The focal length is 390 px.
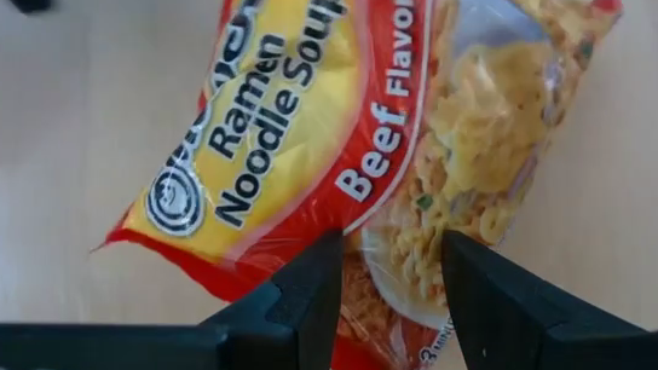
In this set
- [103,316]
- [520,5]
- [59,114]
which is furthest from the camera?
[59,114]

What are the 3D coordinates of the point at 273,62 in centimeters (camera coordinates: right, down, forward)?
(-1.4, -3.2, 10.4)

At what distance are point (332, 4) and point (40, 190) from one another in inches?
6.66

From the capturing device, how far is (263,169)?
0.107 metres

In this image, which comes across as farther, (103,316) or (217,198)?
(103,316)

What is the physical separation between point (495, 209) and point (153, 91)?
153mm

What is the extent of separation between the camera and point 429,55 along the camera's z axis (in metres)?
0.099

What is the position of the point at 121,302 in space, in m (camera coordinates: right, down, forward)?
(-0.087, 0.049, 0.170)

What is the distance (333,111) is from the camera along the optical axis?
0.337 ft

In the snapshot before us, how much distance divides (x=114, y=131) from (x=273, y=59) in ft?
0.377

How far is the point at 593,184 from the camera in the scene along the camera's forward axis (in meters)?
0.127

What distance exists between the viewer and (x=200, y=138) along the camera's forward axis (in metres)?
0.108

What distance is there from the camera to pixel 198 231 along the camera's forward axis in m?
0.108

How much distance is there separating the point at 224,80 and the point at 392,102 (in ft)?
0.149

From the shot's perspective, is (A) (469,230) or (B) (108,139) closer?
(A) (469,230)

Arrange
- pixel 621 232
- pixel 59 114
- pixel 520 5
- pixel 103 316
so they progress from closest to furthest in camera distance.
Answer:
pixel 520 5
pixel 621 232
pixel 103 316
pixel 59 114

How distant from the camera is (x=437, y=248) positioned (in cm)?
10.6

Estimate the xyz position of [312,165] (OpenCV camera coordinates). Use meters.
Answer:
(-0.004, -0.005, 0.105)

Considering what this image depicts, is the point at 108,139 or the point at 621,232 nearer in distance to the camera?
the point at 621,232

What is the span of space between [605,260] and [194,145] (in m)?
0.133

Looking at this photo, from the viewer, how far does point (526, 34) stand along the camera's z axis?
0.098 m

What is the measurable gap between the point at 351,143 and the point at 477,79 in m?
0.037

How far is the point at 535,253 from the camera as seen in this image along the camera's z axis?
0.424 ft
